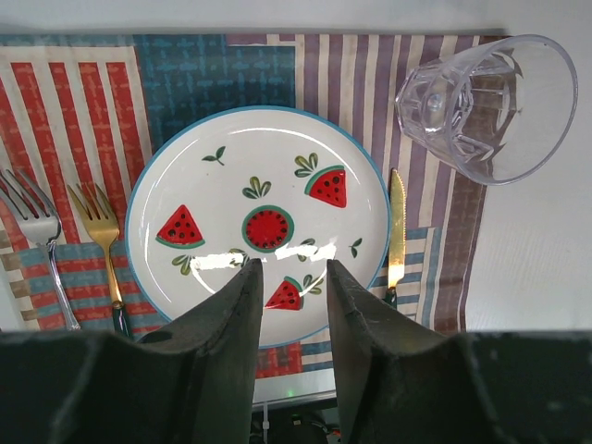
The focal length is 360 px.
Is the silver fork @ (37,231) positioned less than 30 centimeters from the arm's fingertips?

Yes

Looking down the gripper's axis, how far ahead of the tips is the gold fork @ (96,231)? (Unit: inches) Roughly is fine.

3 inches

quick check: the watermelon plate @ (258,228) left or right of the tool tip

Left

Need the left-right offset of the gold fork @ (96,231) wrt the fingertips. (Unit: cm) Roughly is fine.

Left: 15 centimeters

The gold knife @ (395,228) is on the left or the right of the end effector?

Right

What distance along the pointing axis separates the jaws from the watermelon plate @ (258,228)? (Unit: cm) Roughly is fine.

10 centimeters

